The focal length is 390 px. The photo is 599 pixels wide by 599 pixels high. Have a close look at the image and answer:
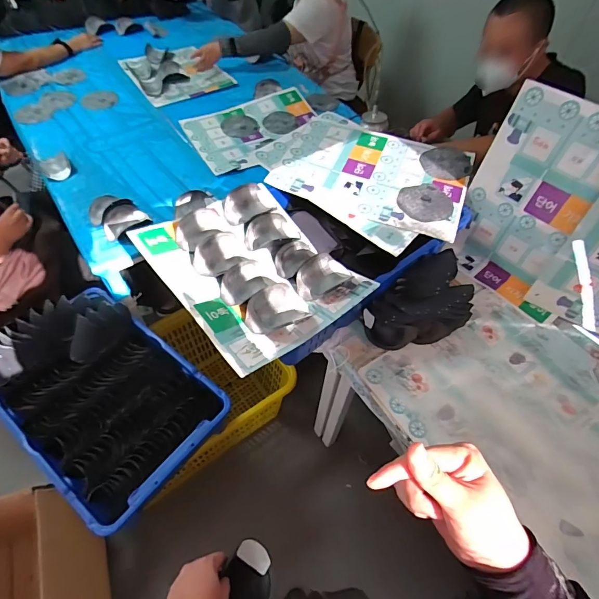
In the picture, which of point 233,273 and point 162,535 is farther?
point 162,535

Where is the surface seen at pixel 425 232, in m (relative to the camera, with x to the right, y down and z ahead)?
(0.331, -0.177, 1.014)

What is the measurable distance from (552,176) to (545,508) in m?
0.756

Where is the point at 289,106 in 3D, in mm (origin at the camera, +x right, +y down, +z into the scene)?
(-41, -827, 1654)

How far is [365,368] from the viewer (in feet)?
3.174

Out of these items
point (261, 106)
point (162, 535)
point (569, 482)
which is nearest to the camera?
point (569, 482)

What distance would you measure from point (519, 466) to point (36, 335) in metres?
1.289

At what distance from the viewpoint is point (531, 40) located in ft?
3.858

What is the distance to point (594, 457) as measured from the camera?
856 mm

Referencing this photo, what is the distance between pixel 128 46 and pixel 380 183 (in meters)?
1.673

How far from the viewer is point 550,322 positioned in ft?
3.564

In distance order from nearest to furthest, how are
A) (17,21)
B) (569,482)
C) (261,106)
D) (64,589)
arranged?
(569,482), (64,589), (261,106), (17,21)

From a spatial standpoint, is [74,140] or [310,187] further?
[74,140]

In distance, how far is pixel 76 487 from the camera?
97.6 cm

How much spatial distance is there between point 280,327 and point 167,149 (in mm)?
1047

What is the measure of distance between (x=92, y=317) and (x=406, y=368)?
36.24 inches

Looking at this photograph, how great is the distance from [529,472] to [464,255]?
0.639 meters

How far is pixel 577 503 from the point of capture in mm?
814

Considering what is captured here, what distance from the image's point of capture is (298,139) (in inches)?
48.37

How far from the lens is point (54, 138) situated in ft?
4.836

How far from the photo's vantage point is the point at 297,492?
1598 millimetres

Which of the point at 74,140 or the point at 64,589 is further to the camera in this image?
the point at 74,140

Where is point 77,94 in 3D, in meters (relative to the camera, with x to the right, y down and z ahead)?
(-0.971, -0.894, 1.687)
